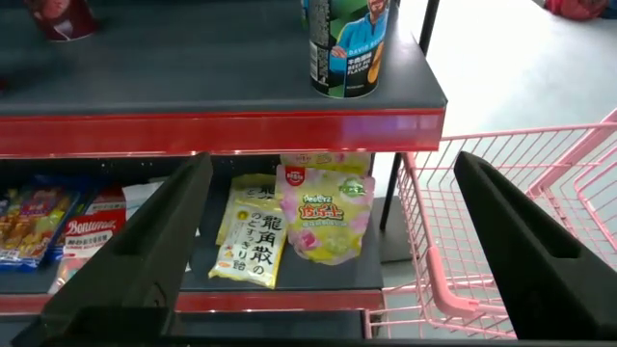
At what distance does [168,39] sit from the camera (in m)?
0.412

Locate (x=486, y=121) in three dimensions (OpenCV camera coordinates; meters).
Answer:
(1.072, -0.302, 1.864)

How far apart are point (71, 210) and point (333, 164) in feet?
1.962

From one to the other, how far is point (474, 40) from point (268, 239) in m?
2.539

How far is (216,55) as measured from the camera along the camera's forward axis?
0.370 m

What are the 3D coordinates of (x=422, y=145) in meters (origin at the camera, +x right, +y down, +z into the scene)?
(0.110, -0.026, 0.297)

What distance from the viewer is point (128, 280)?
0.226 ft

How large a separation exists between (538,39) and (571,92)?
64.9 centimetres

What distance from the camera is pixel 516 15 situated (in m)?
2.647

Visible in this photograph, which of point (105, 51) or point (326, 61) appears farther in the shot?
point (105, 51)

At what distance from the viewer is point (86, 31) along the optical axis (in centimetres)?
42.1

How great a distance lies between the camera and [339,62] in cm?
26.1

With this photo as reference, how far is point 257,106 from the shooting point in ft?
0.939

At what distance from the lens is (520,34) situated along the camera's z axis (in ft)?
8.078

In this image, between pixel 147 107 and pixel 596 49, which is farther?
pixel 596 49

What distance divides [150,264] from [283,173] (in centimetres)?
48.2

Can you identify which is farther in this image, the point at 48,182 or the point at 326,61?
the point at 48,182

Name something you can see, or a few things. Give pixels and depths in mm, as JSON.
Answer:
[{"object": "pale floor", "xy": [521, 67], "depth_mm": 2209}]
